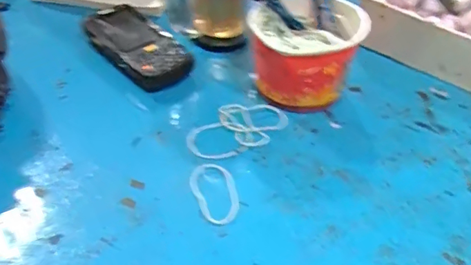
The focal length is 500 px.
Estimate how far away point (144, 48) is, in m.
0.563
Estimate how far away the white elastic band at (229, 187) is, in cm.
43.8
